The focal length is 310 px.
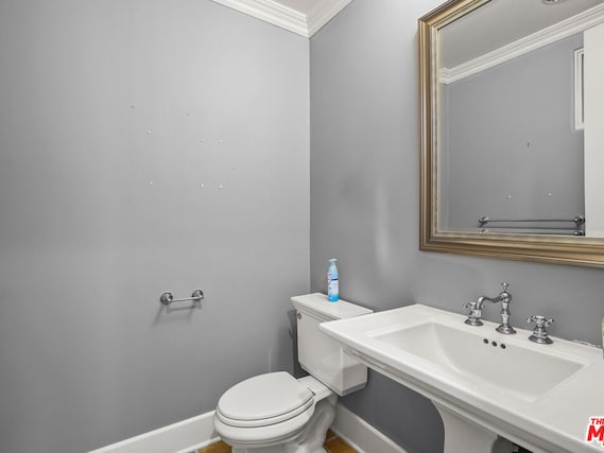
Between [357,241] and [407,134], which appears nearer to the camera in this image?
[407,134]

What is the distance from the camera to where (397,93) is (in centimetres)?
144

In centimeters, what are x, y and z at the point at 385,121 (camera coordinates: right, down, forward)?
(40, -51, 150)

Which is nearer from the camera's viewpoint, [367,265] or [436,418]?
[436,418]

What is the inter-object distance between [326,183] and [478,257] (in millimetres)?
965

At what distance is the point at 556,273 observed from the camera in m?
0.97

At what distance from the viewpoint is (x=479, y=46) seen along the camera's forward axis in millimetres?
1180

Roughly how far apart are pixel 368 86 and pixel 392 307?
1.10 meters

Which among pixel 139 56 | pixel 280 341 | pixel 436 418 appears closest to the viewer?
pixel 436 418

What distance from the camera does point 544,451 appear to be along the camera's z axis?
0.57 meters

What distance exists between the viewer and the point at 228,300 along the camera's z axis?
1.76 m

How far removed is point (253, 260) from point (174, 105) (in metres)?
0.94

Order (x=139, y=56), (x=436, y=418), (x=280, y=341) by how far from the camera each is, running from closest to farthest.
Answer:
(x=436, y=418)
(x=139, y=56)
(x=280, y=341)

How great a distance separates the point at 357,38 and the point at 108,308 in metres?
1.84

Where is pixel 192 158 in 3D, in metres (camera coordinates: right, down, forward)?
(-0.58, -0.36, 1.64)

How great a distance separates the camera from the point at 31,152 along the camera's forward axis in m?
1.30

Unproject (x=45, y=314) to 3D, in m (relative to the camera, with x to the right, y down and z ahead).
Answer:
(-1.11, 0.38, 1.33)

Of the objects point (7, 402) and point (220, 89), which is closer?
point (7, 402)

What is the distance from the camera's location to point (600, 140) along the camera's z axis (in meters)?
0.90

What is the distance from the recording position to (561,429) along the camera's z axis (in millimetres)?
535

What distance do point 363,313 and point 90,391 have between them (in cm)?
131

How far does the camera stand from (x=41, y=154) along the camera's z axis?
1.32 meters

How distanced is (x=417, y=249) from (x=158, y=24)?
166 centimetres
